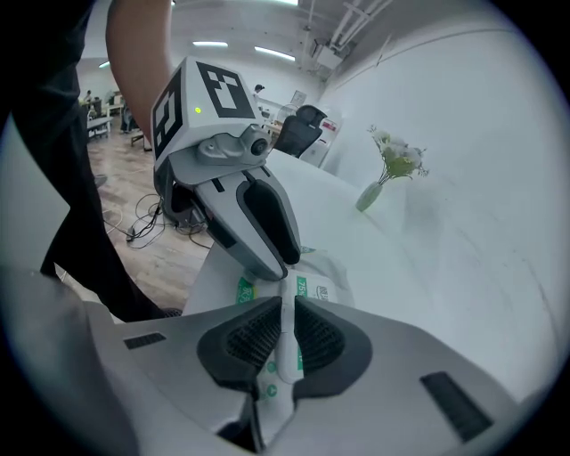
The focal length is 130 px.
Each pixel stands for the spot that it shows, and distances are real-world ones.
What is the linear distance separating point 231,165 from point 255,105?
0.075 meters

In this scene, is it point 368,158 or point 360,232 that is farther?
point 368,158

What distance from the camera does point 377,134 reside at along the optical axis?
1.264ft

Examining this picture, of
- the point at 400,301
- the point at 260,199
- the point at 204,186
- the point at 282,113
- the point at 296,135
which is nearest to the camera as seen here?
the point at 204,186

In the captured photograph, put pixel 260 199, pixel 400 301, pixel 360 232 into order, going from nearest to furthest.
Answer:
pixel 260 199 → pixel 400 301 → pixel 360 232

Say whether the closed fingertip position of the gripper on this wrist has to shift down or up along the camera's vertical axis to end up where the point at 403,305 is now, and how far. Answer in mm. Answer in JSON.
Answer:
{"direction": "down", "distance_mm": 131}

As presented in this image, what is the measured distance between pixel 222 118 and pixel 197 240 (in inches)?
51.95

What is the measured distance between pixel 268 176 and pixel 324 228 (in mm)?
213

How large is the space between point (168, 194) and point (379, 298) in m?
0.367

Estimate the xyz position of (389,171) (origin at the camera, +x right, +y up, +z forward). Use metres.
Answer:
(0.406, 0.230, 0.430)

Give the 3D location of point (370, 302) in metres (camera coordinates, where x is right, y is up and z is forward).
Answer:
(0.161, -0.138, 0.214)

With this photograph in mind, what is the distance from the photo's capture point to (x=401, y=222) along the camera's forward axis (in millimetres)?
532

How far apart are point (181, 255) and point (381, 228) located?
1.397 metres

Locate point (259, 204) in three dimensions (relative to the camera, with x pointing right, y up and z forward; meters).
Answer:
(-0.031, 0.030, 0.155)

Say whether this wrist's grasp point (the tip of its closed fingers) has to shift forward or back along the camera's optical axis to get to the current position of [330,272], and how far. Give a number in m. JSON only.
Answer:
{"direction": "forward", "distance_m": 0.063}

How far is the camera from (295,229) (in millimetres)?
159

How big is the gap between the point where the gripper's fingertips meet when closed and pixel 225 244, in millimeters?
60

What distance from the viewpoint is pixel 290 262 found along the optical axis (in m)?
0.155

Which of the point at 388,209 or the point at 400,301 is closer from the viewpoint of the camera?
the point at 400,301

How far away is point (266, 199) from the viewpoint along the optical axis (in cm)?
15.2

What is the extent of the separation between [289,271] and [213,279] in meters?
0.090

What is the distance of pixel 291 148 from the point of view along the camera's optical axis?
4.933 ft

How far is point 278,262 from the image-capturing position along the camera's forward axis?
12.0cm

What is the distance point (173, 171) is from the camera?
0.075m

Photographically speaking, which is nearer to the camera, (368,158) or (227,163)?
(227,163)

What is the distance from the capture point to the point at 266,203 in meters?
0.154

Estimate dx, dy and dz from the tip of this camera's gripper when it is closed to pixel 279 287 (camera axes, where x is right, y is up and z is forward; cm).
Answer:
(0.0, -0.4, 2.2)
